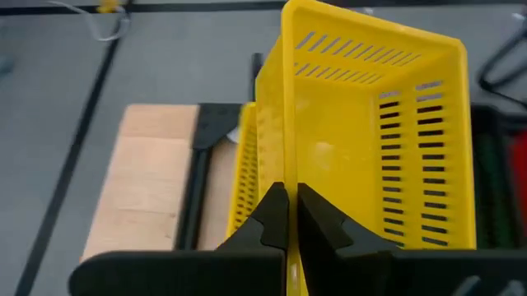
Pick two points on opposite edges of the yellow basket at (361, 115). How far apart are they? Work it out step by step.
Physical size: about 17.6 cm
Edge pixels: (240, 150), (469, 138)
Size in the image = sqrt((469 - 240)^2 + (150 - 138)^2) = 229 px
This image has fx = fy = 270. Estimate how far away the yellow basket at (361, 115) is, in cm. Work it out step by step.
Distance = focal length * physical size / size in the image = 270 * 17.6 / 229 = 20.8 cm
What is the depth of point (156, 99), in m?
1.32
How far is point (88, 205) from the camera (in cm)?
117.7
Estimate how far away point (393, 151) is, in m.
0.18
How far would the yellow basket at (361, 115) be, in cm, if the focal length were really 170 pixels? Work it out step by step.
Distance = focal length * physical size / size in the image = 170 * 17.6 / 229 = 13.1 cm
